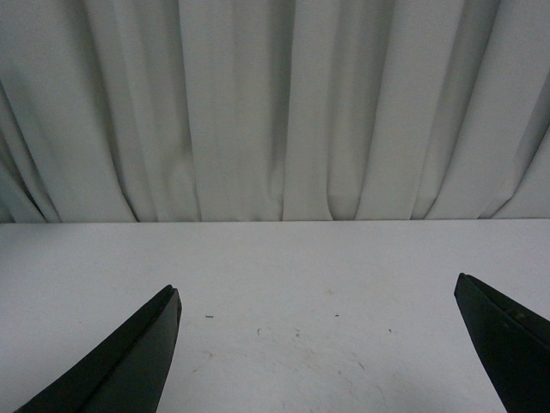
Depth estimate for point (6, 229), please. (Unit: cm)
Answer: 60.4 centimetres.
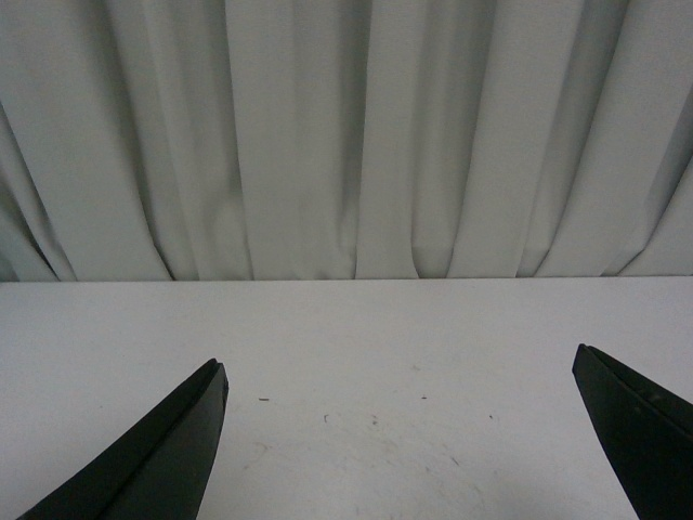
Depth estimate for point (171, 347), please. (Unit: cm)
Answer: 49.6 centimetres.
